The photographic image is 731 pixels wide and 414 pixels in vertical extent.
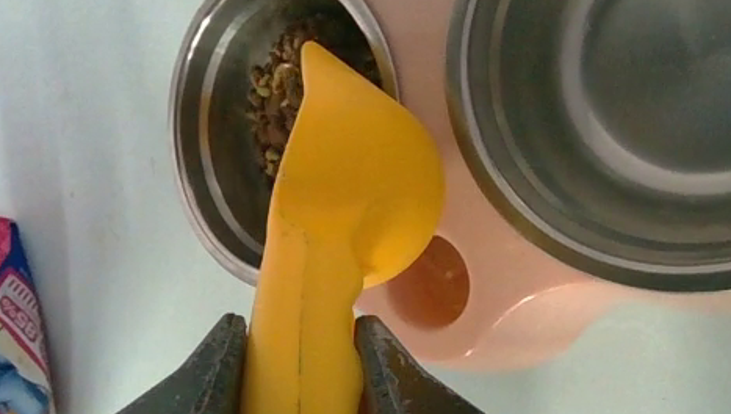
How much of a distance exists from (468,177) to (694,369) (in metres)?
0.101

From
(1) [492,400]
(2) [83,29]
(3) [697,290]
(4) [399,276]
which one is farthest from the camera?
(2) [83,29]

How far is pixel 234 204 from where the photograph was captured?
31.3 centimetres

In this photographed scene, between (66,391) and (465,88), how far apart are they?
0.439m

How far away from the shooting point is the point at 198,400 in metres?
0.092

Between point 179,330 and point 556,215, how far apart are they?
0.276 metres

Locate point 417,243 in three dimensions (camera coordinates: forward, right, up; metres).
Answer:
(0.187, 0.014, -0.010)

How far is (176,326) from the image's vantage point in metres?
0.413

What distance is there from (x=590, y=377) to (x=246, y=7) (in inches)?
7.94

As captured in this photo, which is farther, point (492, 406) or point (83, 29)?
point (83, 29)

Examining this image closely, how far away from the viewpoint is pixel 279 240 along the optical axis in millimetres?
151

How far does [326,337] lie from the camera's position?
126mm

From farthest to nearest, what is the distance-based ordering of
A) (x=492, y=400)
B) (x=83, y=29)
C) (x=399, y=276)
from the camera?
(x=83, y=29)
(x=492, y=400)
(x=399, y=276)

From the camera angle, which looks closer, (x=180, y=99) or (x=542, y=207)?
(x=542, y=207)

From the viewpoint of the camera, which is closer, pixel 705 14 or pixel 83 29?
pixel 705 14

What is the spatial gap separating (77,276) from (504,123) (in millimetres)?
379

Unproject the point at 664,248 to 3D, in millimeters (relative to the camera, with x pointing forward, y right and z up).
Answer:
(194, 83, -12)

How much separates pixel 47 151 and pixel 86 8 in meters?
0.117

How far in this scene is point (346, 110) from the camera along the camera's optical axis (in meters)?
0.183

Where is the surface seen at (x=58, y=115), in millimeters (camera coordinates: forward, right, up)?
(484, -227, 68)

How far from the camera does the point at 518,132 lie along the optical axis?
223mm

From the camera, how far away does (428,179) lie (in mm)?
190

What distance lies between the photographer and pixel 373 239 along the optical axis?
171 millimetres
